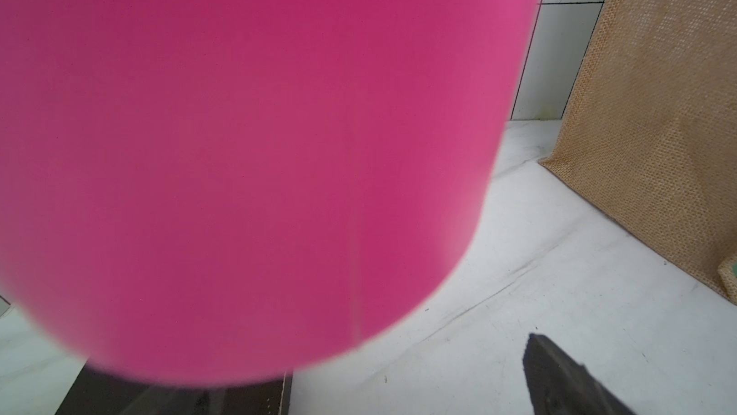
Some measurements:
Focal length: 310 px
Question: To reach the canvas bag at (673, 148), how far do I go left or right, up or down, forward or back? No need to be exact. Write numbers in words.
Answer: Twenty-two centimetres right, zero centimetres up, fifteen centimetres forward.

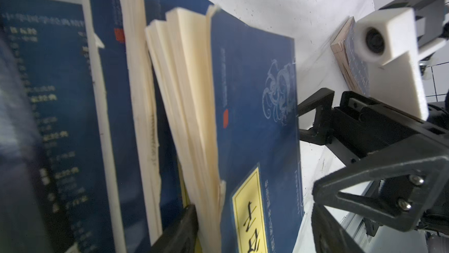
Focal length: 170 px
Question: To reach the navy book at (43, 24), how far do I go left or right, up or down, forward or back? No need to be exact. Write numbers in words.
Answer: Nine centimetres left, nine centimetres up, two centimetres forward.

